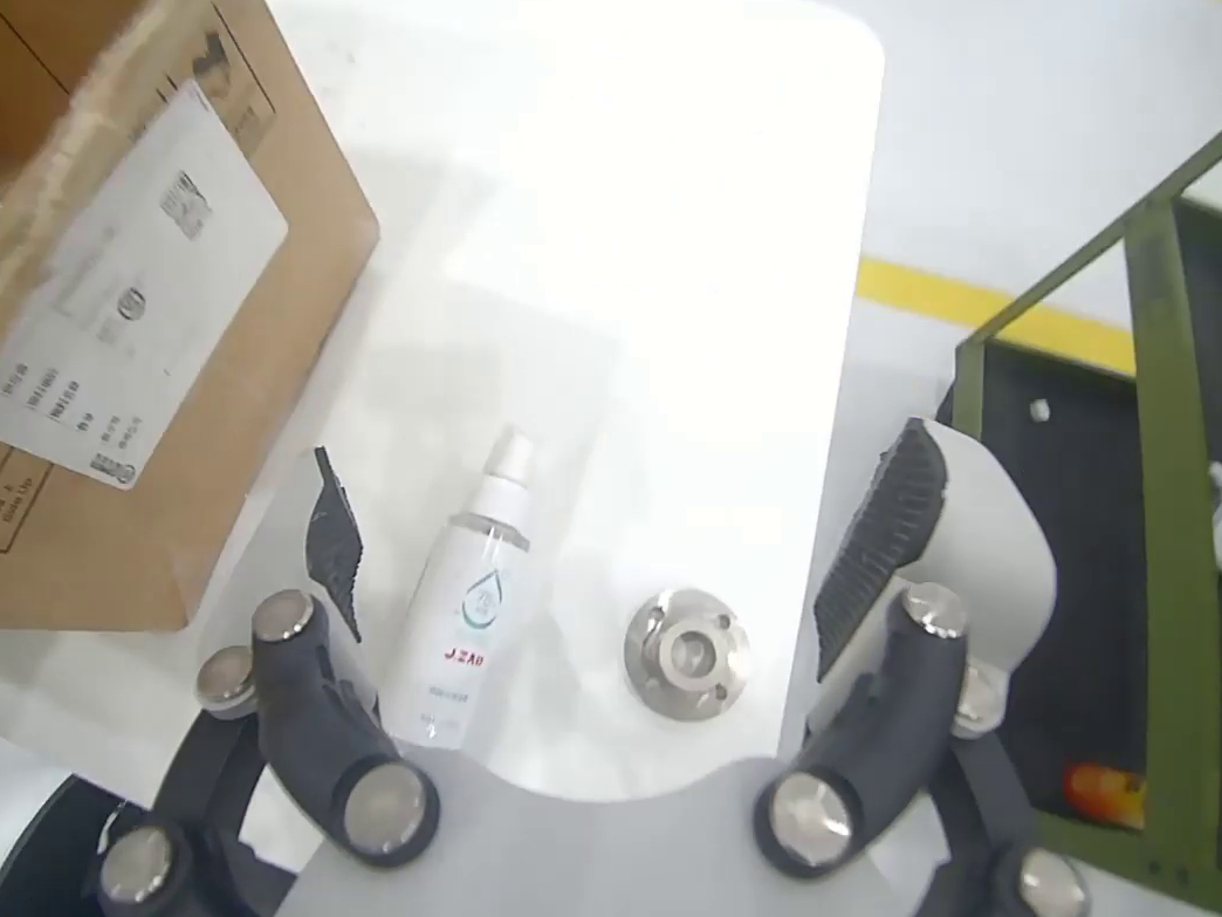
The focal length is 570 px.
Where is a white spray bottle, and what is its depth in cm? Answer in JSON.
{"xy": [467, 594], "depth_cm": 22.6}
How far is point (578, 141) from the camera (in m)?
0.355
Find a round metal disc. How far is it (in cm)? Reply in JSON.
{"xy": [685, 642], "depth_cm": 24.4}
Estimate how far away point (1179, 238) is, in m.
0.557
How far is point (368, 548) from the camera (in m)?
0.270
